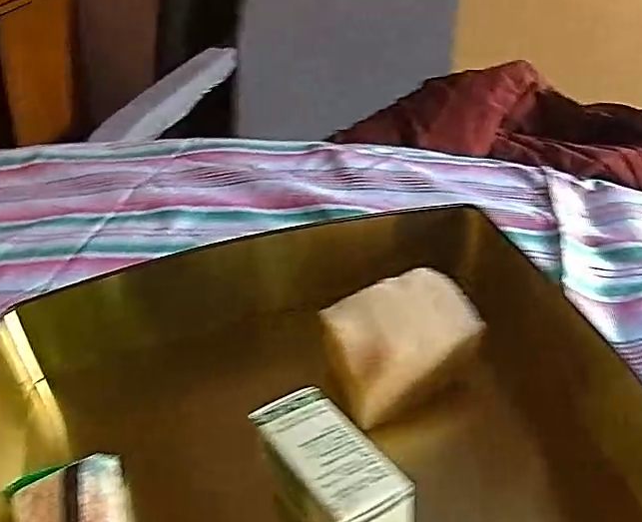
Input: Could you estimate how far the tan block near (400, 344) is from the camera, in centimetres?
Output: 27.7 cm
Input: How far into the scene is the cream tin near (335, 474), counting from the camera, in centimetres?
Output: 21.8 cm
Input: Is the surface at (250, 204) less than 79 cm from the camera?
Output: Yes
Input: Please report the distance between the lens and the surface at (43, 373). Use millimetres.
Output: 331 mm
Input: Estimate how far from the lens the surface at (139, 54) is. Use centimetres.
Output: 137.7 cm
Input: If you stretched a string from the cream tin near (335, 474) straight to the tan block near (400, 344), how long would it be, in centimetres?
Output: 7.8 cm
